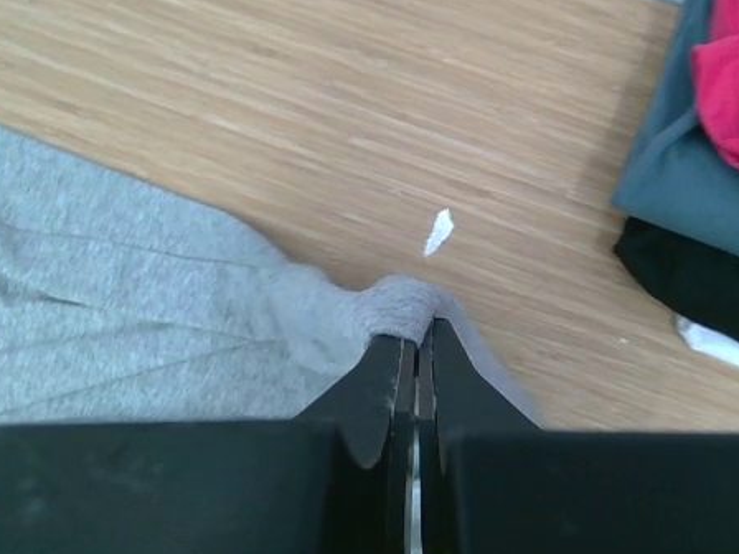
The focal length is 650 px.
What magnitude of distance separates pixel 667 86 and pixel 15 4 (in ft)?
1.26

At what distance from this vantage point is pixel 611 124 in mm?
366

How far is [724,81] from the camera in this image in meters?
0.28

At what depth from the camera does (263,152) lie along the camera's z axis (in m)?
0.38

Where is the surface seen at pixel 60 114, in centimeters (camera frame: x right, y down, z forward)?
(-17.8, -9.4, 38.6)

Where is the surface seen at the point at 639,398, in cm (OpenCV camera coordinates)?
(14.4, 6.5, 33.5)

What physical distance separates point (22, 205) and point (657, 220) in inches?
13.41

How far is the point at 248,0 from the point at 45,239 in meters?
0.18

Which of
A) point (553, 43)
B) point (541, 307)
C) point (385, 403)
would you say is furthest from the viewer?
point (553, 43)

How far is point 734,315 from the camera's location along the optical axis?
30.4 centimetres

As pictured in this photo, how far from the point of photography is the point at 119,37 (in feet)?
1.29

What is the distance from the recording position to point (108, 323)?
35.3 cm

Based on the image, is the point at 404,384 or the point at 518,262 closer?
the point at 404,384

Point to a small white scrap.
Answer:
[437, 233]

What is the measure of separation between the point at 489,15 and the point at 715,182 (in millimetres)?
177

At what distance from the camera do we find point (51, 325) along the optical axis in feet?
1.17

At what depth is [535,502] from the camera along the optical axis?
0.03 metres

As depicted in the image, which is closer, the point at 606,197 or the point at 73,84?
the point at 606,197
